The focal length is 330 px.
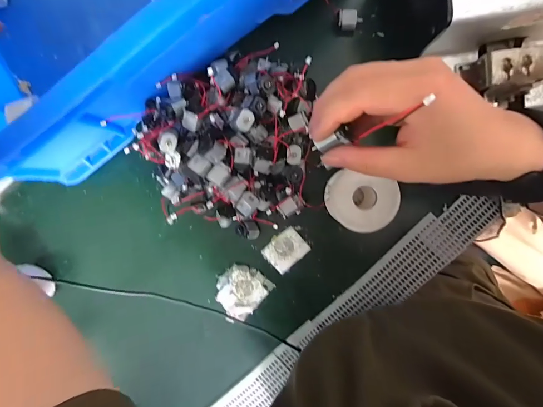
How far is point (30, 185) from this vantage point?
395 millimetres

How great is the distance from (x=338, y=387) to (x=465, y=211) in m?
0.24

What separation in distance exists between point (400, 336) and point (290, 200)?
0.16 meters

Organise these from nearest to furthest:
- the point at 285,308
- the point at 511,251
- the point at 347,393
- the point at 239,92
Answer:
the point at 347,393 → the point at 239,92 → the point at 285,308 → the point at 511,251

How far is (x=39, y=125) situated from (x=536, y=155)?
1.125ft

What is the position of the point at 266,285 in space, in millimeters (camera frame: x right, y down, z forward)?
(-6, 96, 382)

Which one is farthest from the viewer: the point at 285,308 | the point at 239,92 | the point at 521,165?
the point at 285,308

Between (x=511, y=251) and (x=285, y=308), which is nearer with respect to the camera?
(x=285, y=308)

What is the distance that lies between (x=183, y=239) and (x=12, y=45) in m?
0.31

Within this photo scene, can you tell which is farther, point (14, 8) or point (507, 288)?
point (507, 288)

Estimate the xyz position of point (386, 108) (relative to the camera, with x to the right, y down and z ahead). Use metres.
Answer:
(0.059, -0.049, 0.168)

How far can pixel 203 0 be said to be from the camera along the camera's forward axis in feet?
0.77

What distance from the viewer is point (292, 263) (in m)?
0.38

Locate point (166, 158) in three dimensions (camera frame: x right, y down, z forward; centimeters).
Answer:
(-10.3, -4.4, 31.9)

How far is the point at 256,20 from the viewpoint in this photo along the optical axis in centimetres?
32.8

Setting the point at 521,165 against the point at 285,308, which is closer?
the point at 521,165

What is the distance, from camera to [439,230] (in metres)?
0.36

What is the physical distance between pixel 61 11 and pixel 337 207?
393 millimetres

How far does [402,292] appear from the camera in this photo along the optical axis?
0.36 m

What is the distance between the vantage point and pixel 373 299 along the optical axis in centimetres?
37.0

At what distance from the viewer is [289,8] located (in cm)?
32.3

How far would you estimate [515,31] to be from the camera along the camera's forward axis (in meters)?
0.26

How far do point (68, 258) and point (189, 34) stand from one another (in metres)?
0.31
